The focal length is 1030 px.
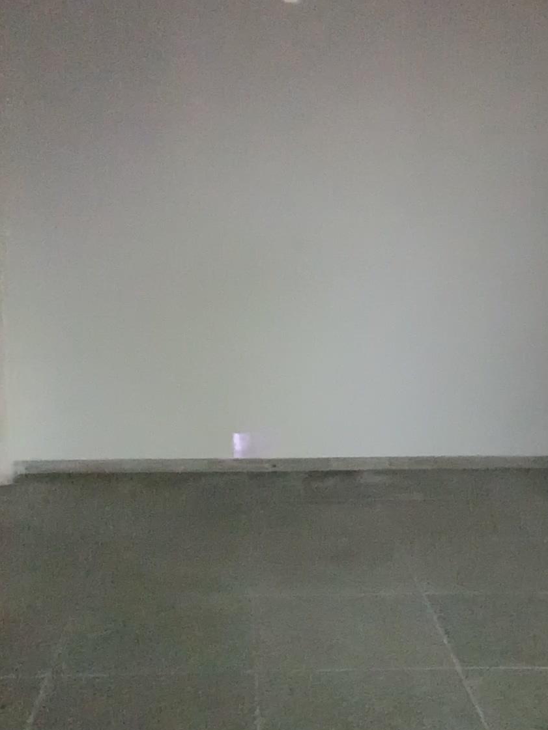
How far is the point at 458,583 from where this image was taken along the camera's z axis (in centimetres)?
418

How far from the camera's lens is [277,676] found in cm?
336

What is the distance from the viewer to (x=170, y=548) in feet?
15.0

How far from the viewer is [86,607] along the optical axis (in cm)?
393

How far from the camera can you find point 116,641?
3.62m

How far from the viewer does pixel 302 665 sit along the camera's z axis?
3.43 meters
